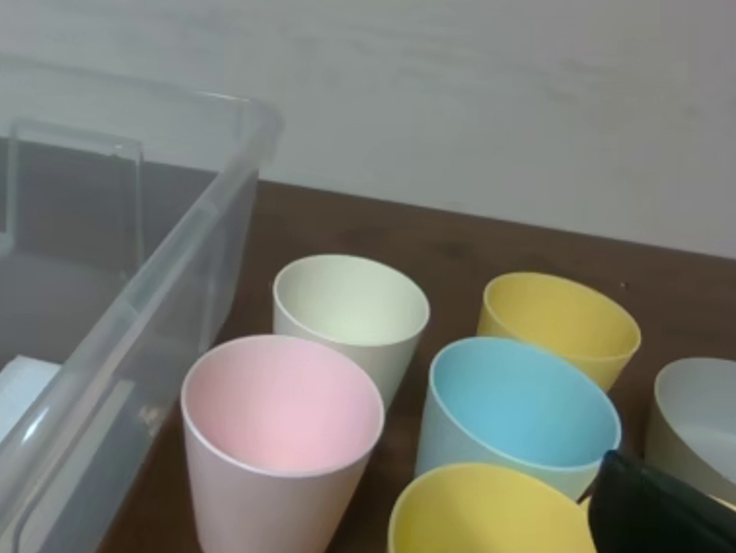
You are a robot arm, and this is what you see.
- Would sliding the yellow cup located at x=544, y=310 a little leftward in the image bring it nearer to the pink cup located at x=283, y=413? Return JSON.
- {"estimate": "yes"}
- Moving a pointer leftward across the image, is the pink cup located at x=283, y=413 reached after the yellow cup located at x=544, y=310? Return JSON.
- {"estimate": "yes"}
